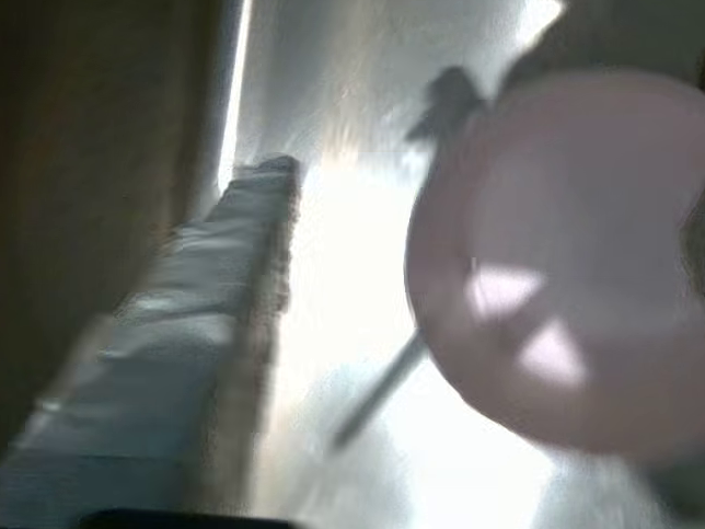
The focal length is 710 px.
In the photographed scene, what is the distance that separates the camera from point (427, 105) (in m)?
0.26

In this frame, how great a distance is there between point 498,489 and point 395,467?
0.136 feet

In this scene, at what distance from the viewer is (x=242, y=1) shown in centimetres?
26.8

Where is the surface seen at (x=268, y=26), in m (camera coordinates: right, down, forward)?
(-0.031, -0.090, 0.268)

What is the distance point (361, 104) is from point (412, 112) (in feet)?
0.06

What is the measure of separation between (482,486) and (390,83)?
0.16 meters

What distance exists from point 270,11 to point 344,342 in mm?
130

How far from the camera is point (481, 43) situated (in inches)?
9.79

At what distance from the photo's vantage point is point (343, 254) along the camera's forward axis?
276mm

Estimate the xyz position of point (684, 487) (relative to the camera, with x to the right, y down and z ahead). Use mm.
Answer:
(128, 86, 263)

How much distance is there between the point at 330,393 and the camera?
28.7cm

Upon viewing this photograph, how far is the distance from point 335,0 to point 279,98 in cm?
4.2

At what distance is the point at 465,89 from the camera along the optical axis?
253 millimetres

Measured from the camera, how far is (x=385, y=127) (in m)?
0.26

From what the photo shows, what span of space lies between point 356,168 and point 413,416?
0.10 metres

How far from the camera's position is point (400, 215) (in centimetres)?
26.9

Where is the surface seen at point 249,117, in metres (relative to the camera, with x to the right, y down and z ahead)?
(-0.039, -0.057, 0.276)

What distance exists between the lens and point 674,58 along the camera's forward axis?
0.23 metres
